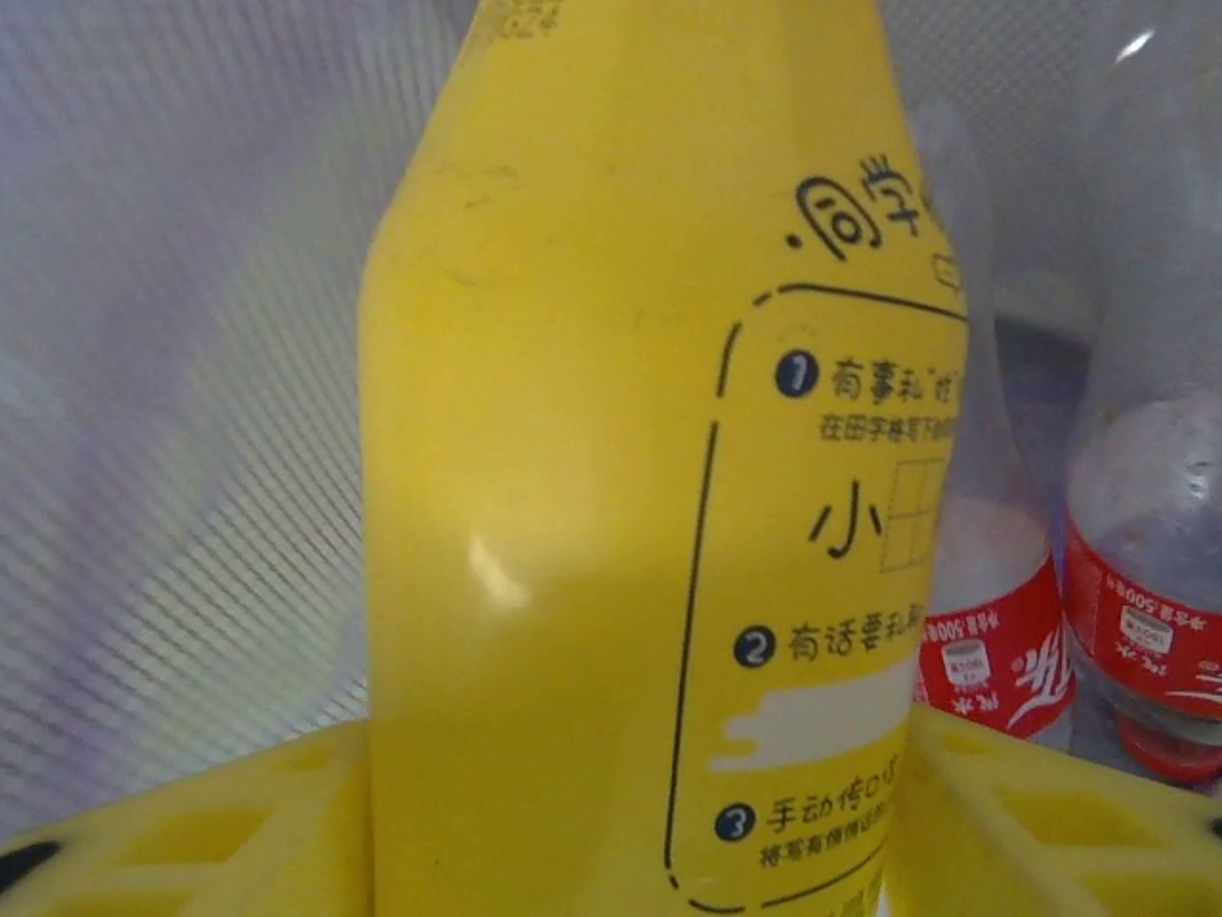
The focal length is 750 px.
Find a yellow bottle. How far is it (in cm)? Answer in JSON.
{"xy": [611, 480], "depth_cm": 6.0}
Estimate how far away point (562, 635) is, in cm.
6.3
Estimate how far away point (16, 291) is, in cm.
10.1
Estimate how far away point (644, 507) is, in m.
0.06
